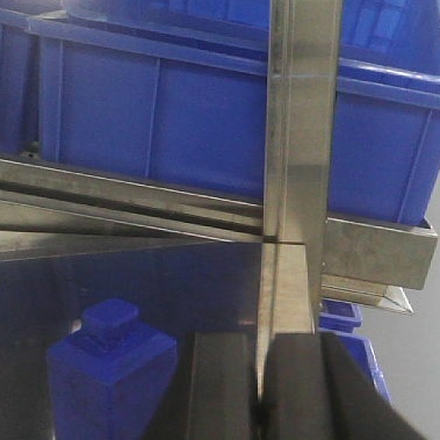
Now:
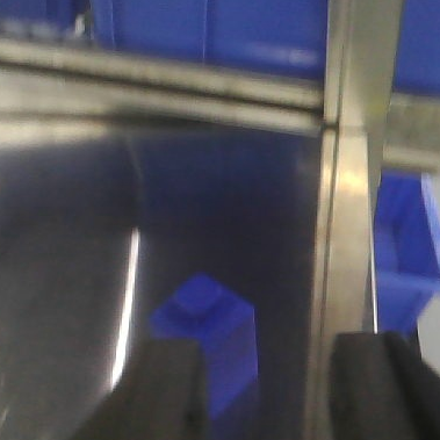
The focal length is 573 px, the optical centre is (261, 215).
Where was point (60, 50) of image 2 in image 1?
[0, 162]
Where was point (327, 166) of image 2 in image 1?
[268, 269]
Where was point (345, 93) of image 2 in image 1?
[284, 203]
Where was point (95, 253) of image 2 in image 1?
[1, 335]
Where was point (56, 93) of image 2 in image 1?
out of view
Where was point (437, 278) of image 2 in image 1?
out of view
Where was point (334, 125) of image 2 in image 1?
[274, 238]
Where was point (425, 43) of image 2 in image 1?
[357, 169]
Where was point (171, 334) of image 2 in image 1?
[73, 360]
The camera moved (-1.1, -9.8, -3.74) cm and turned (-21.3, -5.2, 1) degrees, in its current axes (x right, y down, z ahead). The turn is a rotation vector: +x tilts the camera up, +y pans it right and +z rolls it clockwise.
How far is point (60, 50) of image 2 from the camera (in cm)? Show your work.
In image 1: (0, 162)
Lens distortion: small
With the camera's turn undone = (0, 162) rotated by (21.3, 5.2, -1) degrees = (34, -60)
Parallax in y = -60 − 50 = -110 px
Pixels from centre = -60 − 215 = -275 px
Depth = (focal length × move down − pixels from centre × move ahead) ÷ parallax = (573 × (-9.8) − (-275) × (-3.74)) ÷ (-110) = (-5615.4 − 1028.5) ÷ (-110) = -6643.9 ÷ (-110) = 60.4 cm
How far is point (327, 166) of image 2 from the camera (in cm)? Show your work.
In image 1: (268, 269)
Lens distortion: small
With the camera's turn undone = (268, 269) rotated by (21.3, 5.2, -1) degrees = (321, 51)
Parallax in y = 51 − 166 = -115 px
Pixels from centre = 51 − 215 = -164 px
Depth = (focal length × move down − pixels from centre × move ahead) ÷ parallax = (573 × (-9.8) − (-164) × (-3.74)) ÷ (-115) = (-5615.4 − 613.36) ÷ (-115) = -6228.76 ÷ (-115) = 54.2 cm
